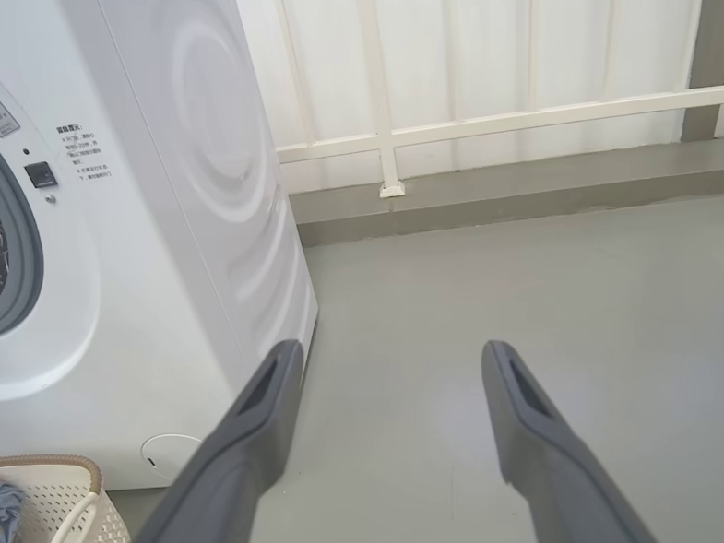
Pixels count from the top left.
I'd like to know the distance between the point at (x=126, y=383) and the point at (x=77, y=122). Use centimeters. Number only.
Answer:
29
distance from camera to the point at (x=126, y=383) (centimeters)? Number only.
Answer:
51
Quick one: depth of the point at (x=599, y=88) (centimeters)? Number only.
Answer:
111
